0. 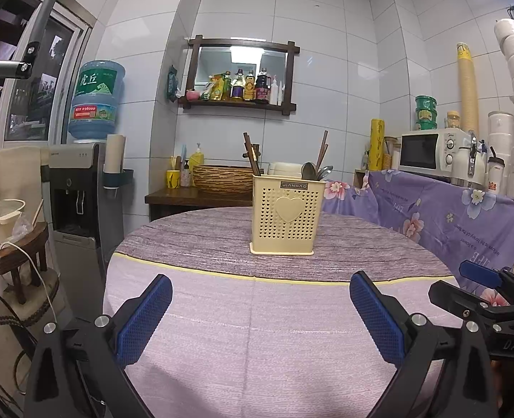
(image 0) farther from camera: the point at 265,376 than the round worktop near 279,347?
No.
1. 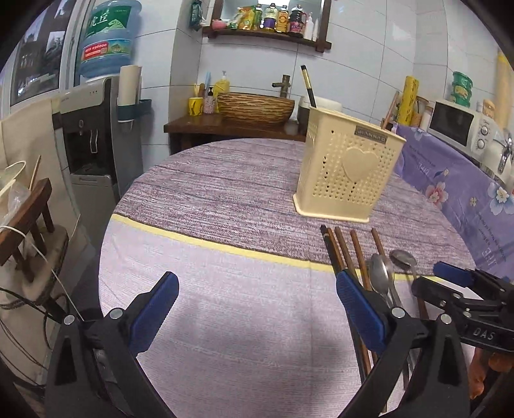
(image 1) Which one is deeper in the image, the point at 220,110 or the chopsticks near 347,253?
point at 220,110
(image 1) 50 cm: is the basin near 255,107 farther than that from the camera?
Yes.
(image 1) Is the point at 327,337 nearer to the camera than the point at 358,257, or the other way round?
point at 327,337
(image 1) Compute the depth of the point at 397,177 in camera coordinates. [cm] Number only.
51.9
